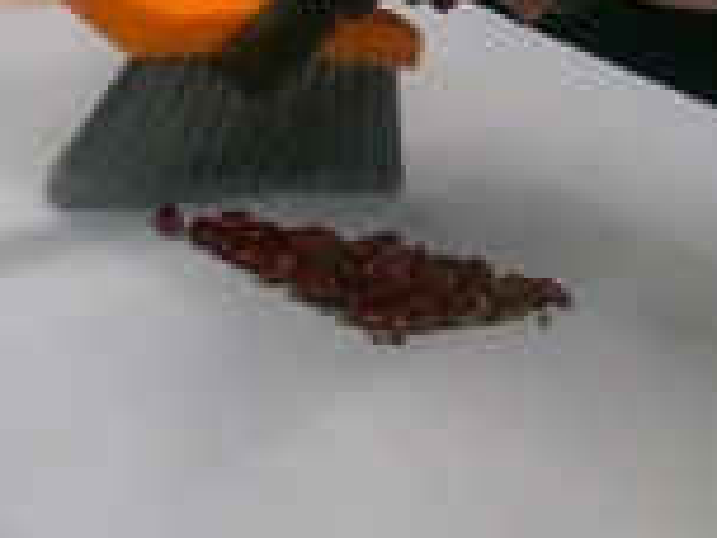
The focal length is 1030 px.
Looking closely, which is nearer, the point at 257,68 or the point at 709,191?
the point at 257,68

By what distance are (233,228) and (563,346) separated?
0.395ft

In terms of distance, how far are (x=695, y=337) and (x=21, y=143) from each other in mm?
260

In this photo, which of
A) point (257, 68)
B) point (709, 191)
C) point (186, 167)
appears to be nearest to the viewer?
point (257, 68)

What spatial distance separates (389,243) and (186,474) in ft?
0.49

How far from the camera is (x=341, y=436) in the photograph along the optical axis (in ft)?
0.92

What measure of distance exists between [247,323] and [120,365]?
0.155ft

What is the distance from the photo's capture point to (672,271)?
41.9 centimetres

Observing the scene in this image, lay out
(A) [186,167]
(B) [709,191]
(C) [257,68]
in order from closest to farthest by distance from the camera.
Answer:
(C) [257,68] < (A) [186,167] < (B) [709,191]

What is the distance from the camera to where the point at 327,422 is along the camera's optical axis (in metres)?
0.28

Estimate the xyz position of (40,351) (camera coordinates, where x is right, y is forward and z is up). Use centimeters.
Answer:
(-8.9, 28.1, -2.3)

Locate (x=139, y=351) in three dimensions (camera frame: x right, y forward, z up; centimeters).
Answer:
(-6.3, 29.2, -2.4)

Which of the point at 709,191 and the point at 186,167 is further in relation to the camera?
the point at 709,191

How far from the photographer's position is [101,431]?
0.26 meters

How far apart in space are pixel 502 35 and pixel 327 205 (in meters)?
0.30

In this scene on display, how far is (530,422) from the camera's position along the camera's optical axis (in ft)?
1.01

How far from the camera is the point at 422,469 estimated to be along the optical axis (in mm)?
278

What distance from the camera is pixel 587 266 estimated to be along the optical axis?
404 mm

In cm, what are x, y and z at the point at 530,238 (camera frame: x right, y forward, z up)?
(6.8, 41.4, 1.2)

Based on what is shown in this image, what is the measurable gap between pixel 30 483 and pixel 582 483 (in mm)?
150

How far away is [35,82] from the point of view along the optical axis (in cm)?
43.1

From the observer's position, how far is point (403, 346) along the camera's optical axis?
0.33 m
